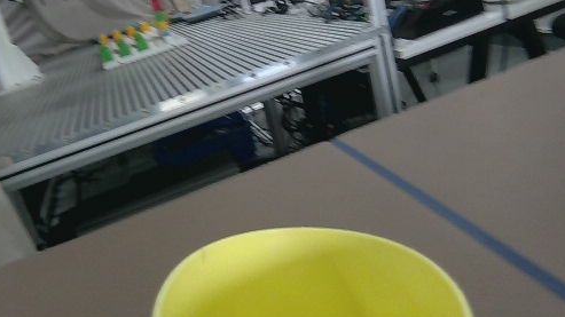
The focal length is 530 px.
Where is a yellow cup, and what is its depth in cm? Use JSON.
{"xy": [313, 316], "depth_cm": 16.0}
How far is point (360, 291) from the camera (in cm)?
15.5
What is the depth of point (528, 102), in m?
0.57
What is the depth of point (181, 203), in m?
0.59
